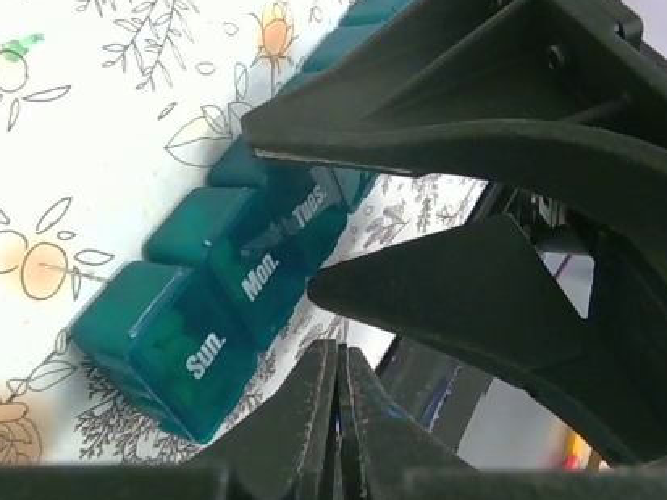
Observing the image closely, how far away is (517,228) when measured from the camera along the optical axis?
0.219 metres

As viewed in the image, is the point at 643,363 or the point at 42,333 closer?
the point at 42,333

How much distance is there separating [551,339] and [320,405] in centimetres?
11.2

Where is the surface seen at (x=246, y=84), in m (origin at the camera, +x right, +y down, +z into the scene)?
(-0.026, -0.049, 0.190)

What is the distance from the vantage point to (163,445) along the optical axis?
17.5 centimetres

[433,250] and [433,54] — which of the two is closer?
[433,54]

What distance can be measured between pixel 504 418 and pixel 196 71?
0.396 m

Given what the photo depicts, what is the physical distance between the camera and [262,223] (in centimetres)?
16.5

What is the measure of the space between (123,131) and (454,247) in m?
0.115

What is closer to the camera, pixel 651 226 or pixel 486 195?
pixel 651 226

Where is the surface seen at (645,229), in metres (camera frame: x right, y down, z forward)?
(0.057, -0.004, 0.115)

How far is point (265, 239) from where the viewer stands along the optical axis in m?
0.166

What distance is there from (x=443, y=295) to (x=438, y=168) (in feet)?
0.239

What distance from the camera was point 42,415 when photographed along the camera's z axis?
0.466ft

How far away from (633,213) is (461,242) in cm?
10.5

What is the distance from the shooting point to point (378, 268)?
0.710ft

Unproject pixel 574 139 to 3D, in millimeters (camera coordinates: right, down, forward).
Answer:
(44, -20, 116)

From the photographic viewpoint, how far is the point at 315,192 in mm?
182

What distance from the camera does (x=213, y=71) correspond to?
17.8 cm

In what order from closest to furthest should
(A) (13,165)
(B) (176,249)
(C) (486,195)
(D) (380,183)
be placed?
(A) (13,165), (B) (176,249), (D) (380,183), (C) (486,195)

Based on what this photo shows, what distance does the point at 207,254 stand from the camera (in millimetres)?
149

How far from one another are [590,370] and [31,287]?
0.490ft

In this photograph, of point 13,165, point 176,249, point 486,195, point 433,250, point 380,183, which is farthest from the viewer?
point 486,195
